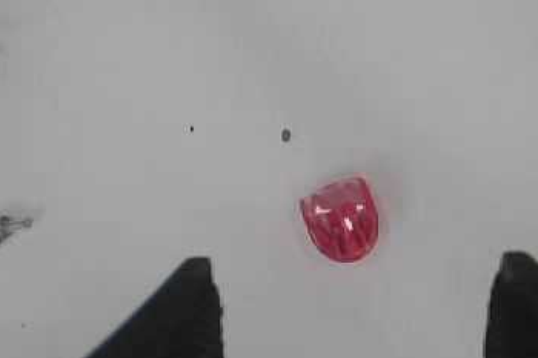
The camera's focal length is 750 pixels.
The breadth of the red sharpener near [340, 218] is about 3.7cm.
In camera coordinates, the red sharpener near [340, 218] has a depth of 38.1cm.
